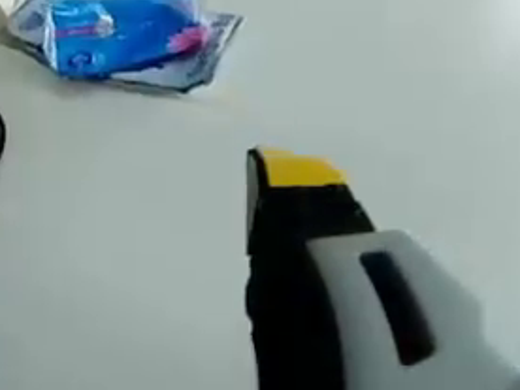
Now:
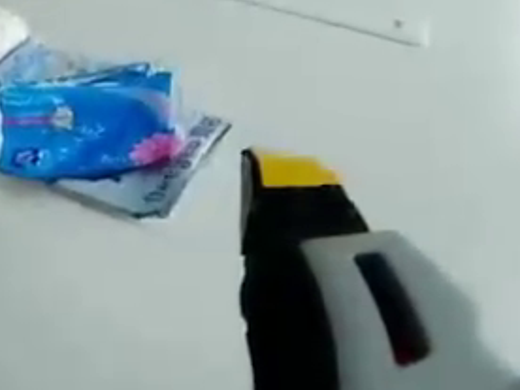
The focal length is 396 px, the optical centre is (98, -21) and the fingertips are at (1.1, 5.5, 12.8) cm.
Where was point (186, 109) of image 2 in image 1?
[205, 9]
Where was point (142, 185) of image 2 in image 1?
[181, 67]
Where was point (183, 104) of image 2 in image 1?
[202, 4]
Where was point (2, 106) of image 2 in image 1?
[55, 17]
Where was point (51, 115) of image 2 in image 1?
[95, 24]
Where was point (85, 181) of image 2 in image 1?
[132, 72]
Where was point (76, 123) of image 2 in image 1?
[116, 28]
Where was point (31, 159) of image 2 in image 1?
[84, 60]
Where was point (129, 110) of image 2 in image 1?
[160, 12]
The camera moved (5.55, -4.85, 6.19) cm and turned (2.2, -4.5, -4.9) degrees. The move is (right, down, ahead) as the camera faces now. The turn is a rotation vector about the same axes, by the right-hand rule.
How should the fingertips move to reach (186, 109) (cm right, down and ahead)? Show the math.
In image 1: (205, 9)
Lens distortion: too large to triangulate
Estimated depth: about 29.6 cm
Right of the camera: about 6.9 cm
Down from the camera: about 10.3 cm
Offset = (right, down, depth) - fingertips = (6.9, 10.3, 29.6) - (1.1, 5.5, 12.8) = (5.8, 4.8, 16.8) cm
Would closing now pinch that exact spot? no
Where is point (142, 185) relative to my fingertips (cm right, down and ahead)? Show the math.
In image 1: (181, 67)
Lens distortion: too large to triangulate
Estimated depth: about 23.9 cm
Right of the camera: about 2.9 cm
Down from the camera: about 13.8 cm
Offset = (right, down, depth) - fingertips = (2.9, 13.8, 23.9) - (1.1, 5.5, 12.8) = (1.8, 8.3, 11.1) cm
Would closing now pinch that exact spot? no
